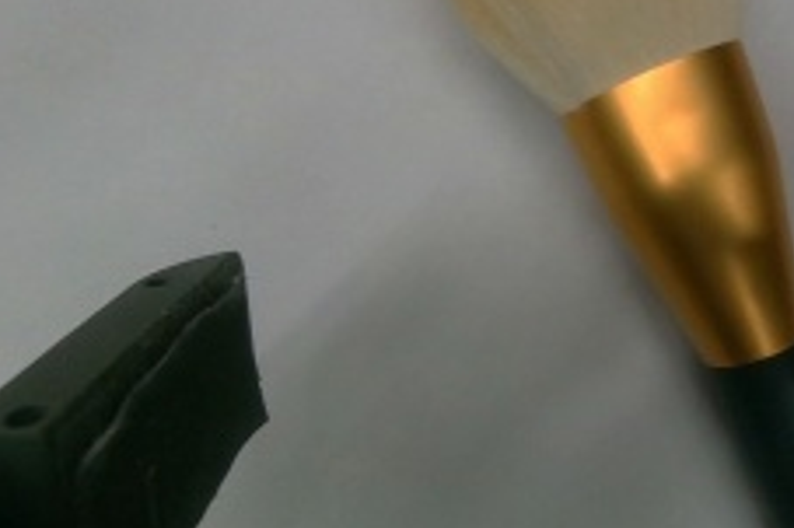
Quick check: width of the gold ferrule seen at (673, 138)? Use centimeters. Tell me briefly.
Probably around 2.3cm.

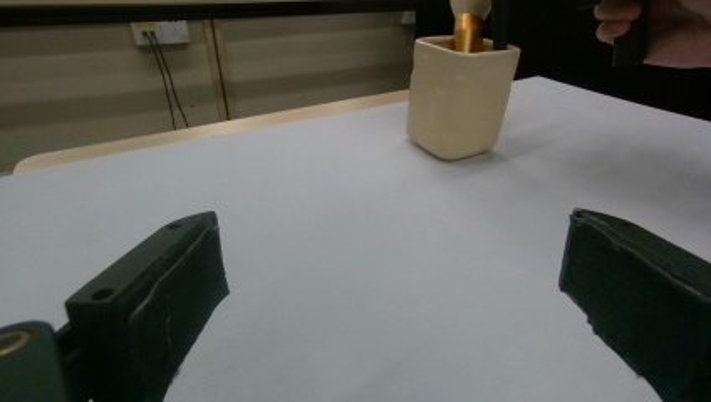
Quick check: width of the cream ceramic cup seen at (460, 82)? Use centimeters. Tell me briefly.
Probably around 9.9cm.

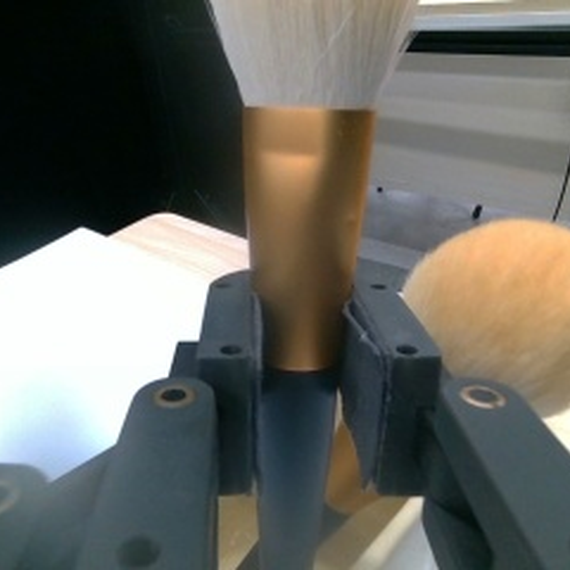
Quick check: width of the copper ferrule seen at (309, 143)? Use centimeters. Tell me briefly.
Probably around 1.6cm.

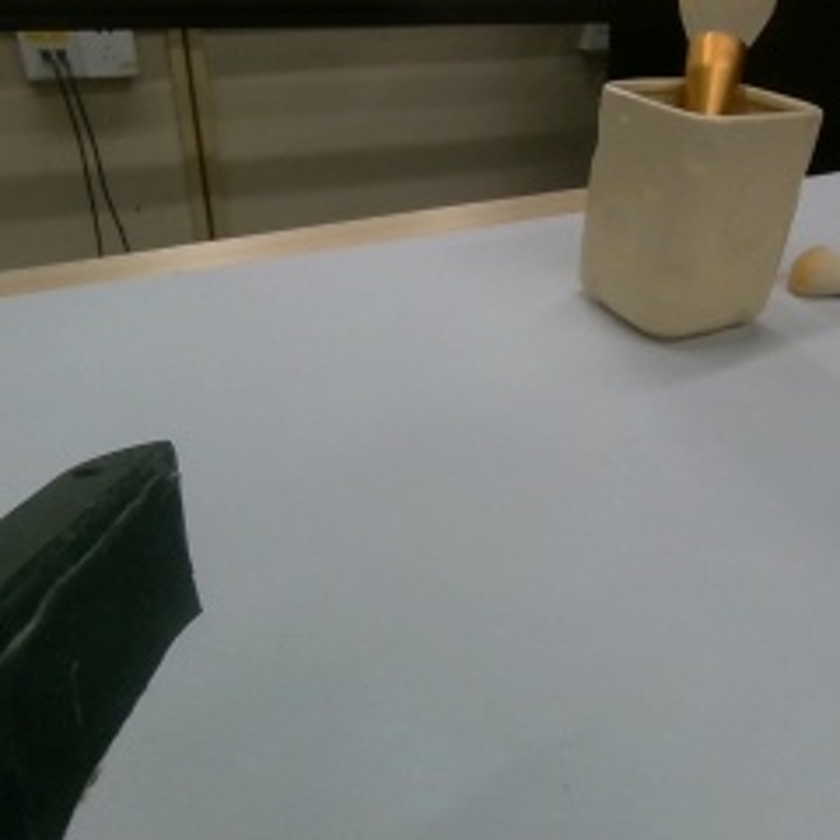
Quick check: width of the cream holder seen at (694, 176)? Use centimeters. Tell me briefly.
Probably around 9.4cm.

